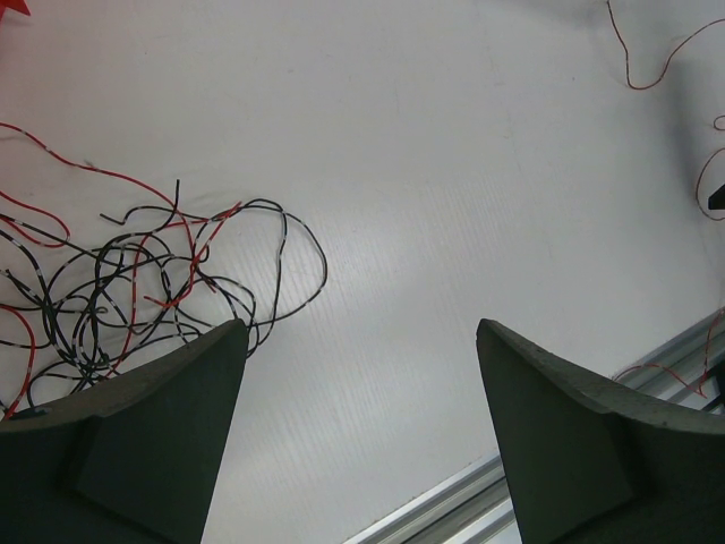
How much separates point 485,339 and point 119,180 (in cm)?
21.8

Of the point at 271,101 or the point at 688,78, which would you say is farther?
the point at 688,78

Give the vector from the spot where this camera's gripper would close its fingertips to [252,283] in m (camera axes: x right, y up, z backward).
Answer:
(-0.068, 0.014, -0.123)

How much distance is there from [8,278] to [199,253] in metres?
0.094

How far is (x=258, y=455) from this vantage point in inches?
10.65

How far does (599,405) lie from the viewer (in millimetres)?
78

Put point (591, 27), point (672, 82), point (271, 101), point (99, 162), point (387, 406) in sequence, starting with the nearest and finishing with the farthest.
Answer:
point (99, 162) < point (271, 101) < point (387, 406) < point (591, 27) < point (672, 82)

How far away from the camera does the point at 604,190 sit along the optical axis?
39.0 centimetres

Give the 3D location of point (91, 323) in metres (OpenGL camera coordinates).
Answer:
(-0.149, -0.024, -0.239)

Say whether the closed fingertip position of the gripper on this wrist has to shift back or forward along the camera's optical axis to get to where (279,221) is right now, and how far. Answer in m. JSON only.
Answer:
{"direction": "forward", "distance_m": 0.131}

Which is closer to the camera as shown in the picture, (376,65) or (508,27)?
(376,65)

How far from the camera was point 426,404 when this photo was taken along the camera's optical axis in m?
0.316

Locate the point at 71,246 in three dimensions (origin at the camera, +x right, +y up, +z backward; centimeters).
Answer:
(-15.8, 1.8, -23.7)

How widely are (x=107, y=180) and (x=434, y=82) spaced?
0.756 feet

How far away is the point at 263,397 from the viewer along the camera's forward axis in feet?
0.895

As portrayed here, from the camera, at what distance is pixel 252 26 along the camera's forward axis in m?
0.279

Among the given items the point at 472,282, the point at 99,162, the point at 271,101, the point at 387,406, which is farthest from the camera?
the point at 472,282

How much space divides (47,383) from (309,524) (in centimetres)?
17.3

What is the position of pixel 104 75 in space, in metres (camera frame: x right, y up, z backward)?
(-0.146, 0.114, -0.246)

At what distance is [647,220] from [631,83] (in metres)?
0.128

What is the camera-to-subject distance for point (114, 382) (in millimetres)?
92

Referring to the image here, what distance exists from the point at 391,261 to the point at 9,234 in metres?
0.218

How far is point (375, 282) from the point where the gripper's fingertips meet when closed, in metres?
0.155

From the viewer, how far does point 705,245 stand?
442 millimetres

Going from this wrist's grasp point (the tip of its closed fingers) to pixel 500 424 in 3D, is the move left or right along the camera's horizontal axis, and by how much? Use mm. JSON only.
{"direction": "right", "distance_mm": 40}

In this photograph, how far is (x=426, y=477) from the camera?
12.36 inches
